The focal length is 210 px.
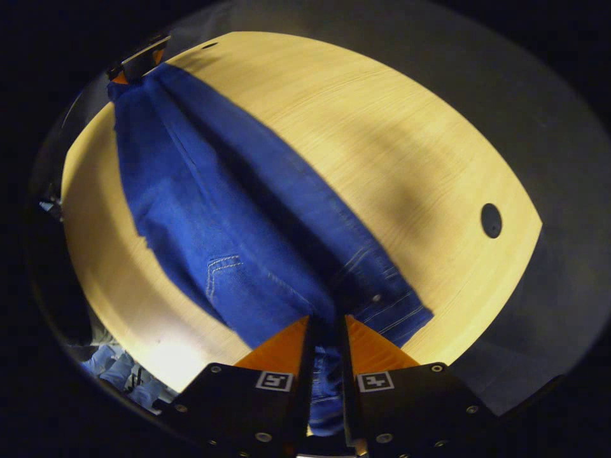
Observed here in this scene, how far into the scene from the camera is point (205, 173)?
0.587 ft

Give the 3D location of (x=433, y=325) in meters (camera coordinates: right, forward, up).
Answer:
(0.142, 0.174, -0.125)

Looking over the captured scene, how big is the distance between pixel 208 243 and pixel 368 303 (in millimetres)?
164

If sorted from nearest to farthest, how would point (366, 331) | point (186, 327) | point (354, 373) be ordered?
point (354, 373)
point (366, 331)
point (186, 327)

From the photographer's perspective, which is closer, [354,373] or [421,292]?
[354,373]

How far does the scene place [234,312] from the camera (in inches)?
6.71

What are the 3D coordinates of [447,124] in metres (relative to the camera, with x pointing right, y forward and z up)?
(0.209, 0.215, 0.183)

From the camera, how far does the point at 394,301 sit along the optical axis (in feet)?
0.574

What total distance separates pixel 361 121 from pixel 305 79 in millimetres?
122

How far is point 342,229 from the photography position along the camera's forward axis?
0.187 meters

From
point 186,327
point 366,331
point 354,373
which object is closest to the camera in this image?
point 354,373

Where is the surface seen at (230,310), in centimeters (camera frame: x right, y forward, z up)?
(-7.2, 17.1, -8.6)

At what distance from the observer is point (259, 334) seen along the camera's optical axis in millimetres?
166

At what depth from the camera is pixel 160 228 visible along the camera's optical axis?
18.3 centimetres

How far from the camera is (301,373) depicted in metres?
0.068

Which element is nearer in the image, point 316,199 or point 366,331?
point 366,331

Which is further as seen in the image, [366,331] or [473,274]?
[473,274]

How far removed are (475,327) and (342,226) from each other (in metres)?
0.245

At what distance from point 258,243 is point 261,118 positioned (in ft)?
0.554

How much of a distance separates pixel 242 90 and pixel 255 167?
160 mm

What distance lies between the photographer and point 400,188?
0.649 ft

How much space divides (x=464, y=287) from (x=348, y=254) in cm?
15.8

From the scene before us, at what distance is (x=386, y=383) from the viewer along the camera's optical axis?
52mm
